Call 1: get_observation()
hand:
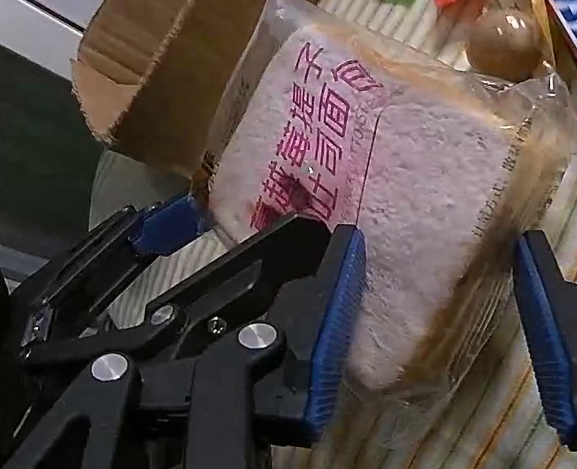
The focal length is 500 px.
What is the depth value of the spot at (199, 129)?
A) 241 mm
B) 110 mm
A)
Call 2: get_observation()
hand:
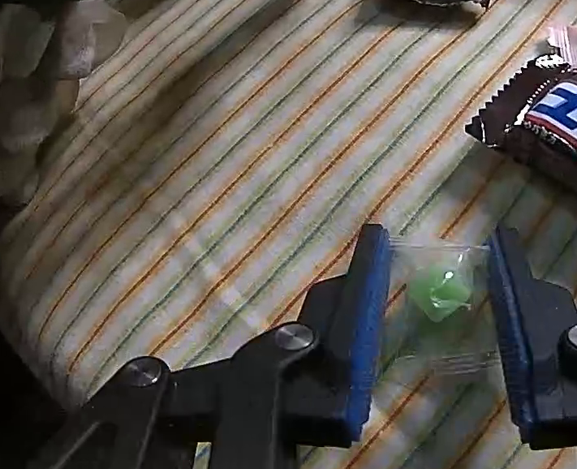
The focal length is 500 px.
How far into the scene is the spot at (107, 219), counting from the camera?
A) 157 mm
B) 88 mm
A)
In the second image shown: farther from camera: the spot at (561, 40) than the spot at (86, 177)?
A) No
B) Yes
A)
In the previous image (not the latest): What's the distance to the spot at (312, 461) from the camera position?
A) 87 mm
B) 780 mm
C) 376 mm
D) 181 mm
D)
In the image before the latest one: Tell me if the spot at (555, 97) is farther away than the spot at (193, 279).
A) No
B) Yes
A)
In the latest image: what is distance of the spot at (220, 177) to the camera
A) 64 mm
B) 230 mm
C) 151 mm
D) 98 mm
C)
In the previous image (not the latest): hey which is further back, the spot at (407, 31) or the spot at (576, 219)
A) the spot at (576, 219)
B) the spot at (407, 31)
B)
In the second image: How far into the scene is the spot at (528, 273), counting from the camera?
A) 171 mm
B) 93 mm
B)
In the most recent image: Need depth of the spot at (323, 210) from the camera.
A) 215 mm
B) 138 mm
B)
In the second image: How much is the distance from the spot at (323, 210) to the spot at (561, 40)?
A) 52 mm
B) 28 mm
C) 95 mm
C)
